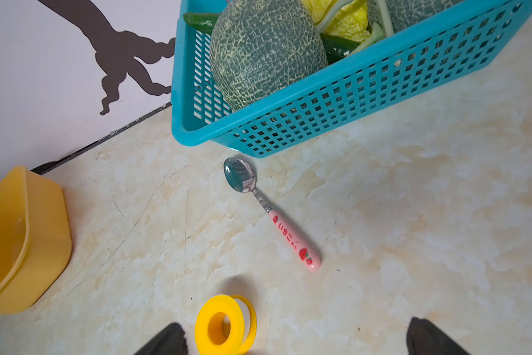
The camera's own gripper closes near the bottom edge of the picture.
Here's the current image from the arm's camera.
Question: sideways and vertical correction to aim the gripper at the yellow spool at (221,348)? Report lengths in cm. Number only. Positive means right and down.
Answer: [-7.5, +12.9]

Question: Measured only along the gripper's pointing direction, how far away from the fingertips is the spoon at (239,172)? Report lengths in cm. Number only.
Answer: 21.4

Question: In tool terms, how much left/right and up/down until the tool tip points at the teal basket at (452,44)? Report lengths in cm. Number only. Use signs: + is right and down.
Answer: [+12.4, -11.0]

